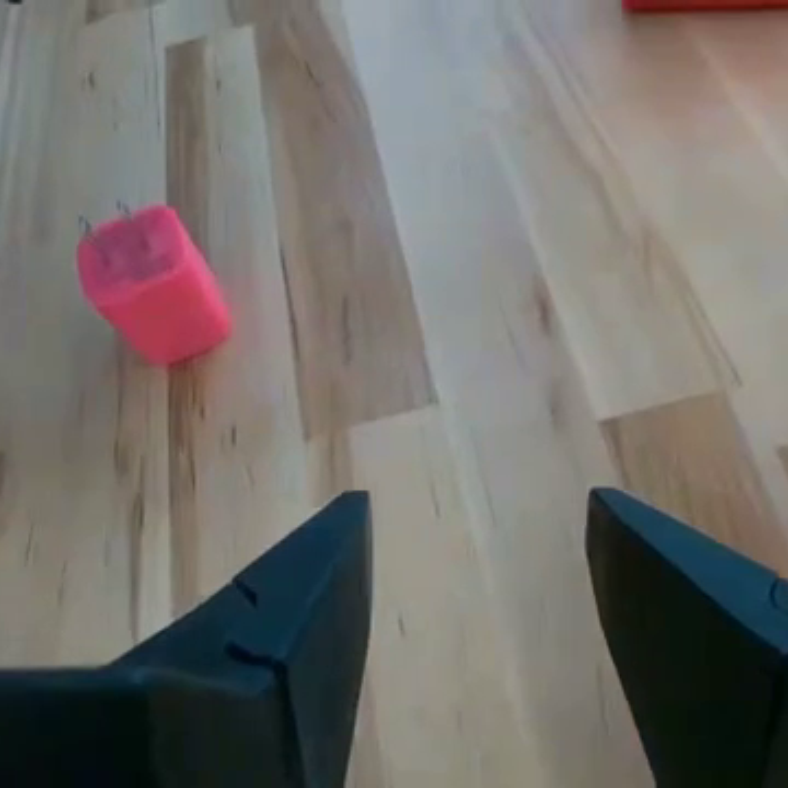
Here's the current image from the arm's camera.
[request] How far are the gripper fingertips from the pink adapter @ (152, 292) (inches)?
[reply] 5.9
